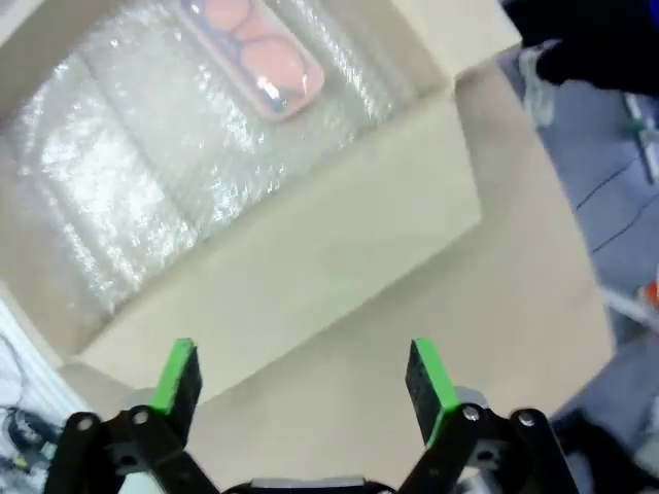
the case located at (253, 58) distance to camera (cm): 26.5
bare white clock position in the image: bare white clock not found
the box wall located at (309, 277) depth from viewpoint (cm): 27.3
